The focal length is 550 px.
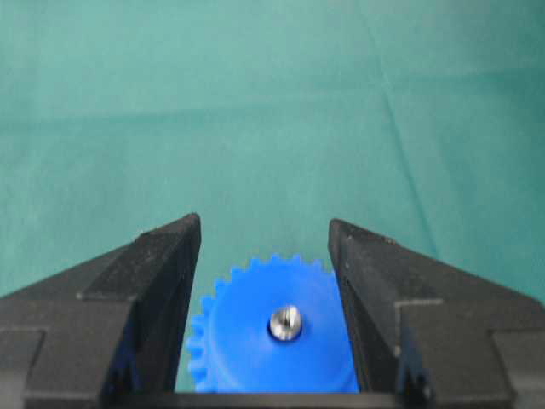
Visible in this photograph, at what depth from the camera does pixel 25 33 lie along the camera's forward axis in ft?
1.213

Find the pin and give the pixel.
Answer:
[285, 322]

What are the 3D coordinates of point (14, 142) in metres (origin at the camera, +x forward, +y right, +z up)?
(0.320, -0.148, 0.040)

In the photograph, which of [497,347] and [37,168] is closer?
[497,347]

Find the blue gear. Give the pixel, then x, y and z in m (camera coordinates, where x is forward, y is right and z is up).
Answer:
(256, 342), at (0.209, -0.005, -0.049)

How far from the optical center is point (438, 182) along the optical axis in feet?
0.984

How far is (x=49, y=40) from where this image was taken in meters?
0.366

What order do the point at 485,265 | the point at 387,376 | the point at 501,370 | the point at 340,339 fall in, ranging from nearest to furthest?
the point at 501,370, the point at 387,376, the point at 340,339, the point at 485,265

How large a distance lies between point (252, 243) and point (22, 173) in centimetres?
13.7

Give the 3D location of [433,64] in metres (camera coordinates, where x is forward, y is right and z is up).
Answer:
(0.348, 0.104, 0.093)

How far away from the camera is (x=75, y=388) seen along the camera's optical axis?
78 mm

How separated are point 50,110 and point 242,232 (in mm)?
145

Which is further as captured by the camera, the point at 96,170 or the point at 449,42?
the point at 449,42

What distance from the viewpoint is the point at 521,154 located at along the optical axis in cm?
30.9

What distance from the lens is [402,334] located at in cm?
9.5

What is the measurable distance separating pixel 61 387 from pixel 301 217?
0.218 metres

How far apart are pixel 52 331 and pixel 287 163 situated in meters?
0.234

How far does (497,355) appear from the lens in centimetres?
8.0

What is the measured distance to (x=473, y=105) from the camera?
0.330 m
